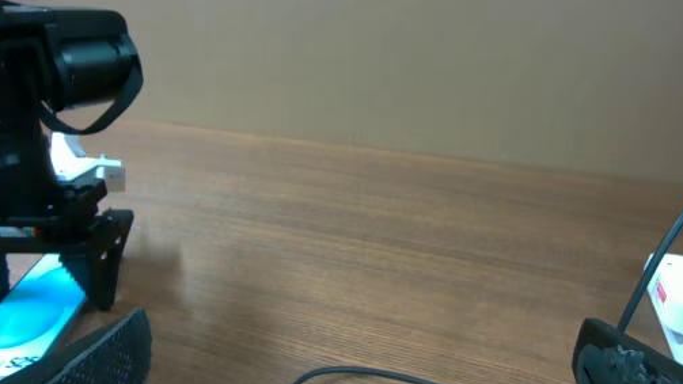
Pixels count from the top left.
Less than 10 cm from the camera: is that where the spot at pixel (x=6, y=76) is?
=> No.
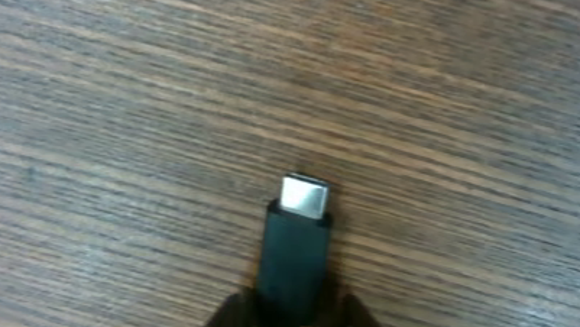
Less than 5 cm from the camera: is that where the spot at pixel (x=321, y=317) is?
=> No.
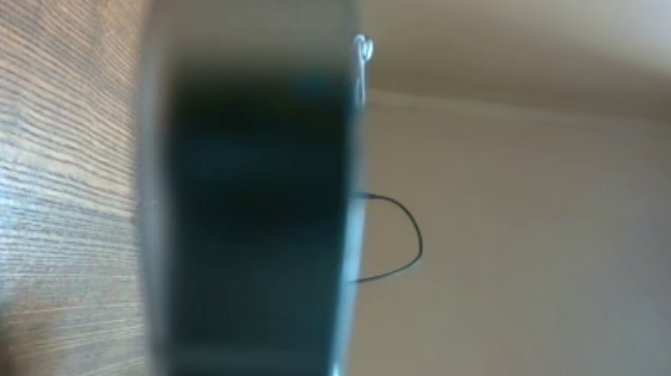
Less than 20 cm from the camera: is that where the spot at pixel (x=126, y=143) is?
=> No.
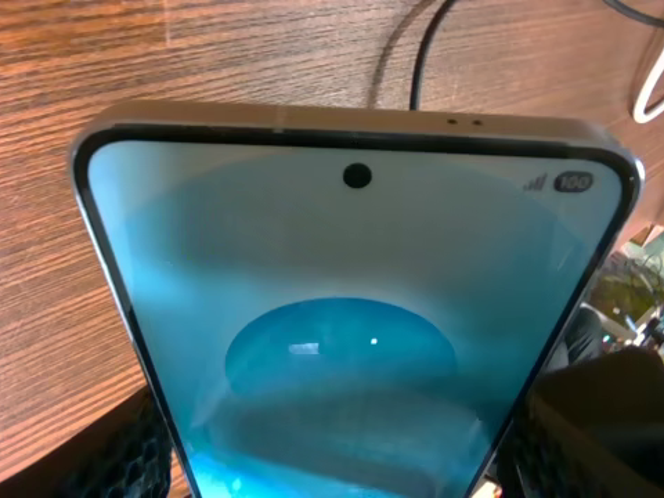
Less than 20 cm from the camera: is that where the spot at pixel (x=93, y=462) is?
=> Yes.
